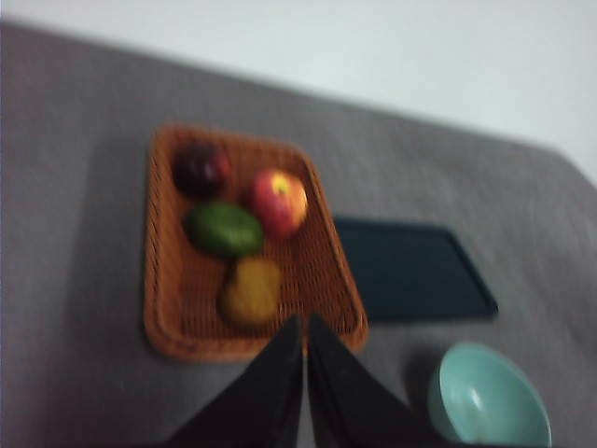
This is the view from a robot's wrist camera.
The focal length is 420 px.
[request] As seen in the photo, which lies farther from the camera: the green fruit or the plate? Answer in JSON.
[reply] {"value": "plate"}
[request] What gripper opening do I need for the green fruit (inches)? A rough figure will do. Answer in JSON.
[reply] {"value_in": 3}
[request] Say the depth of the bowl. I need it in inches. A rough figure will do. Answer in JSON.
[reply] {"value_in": 18}
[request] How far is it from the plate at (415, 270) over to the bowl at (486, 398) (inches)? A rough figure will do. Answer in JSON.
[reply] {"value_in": 7}
